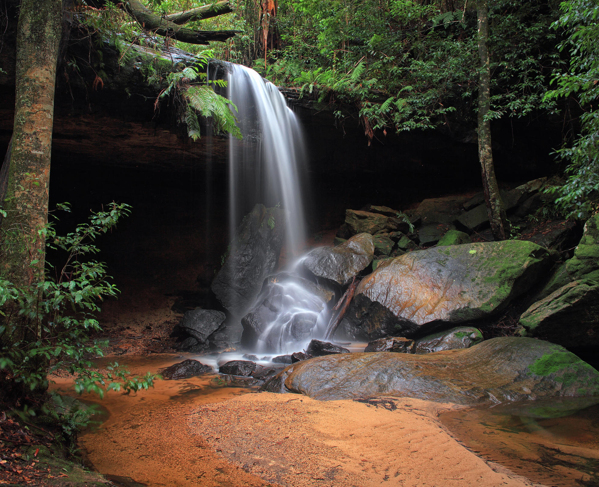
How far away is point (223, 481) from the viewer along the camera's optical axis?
2731mm

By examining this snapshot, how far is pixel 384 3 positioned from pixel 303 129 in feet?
20.4

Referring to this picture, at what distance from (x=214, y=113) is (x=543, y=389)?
687 centimetres

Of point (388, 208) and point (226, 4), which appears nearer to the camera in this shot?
point (226, 4)

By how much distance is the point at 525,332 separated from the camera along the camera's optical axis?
5.96 m

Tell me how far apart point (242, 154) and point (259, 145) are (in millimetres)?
656

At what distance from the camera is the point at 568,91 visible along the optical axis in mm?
5869

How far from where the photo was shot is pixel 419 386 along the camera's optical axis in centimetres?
440

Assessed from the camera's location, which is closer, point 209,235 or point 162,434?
point 162,434

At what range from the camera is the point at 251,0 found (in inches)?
533

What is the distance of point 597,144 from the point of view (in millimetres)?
5758

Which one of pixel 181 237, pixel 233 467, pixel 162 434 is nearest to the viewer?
pixel 233 467

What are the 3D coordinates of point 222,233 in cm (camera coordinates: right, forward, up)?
(-268, 1229, 33)

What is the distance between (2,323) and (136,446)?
62.8 inches

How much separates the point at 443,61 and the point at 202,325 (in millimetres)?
9999

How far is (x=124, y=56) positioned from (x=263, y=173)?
4794mm

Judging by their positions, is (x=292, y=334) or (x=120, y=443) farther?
(x=292, y=334)

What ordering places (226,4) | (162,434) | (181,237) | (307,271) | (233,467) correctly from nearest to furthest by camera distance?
(233,467), (162,434), (226,4), (307,271), (181,237)

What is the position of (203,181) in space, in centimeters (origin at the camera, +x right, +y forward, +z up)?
(-316, 1164, 204)

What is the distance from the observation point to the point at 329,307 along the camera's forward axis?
8.51m

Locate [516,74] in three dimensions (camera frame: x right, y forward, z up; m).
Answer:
(6.07, 9.77, 4.71)

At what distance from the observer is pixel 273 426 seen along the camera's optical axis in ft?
11.7

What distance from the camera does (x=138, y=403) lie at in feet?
14.9
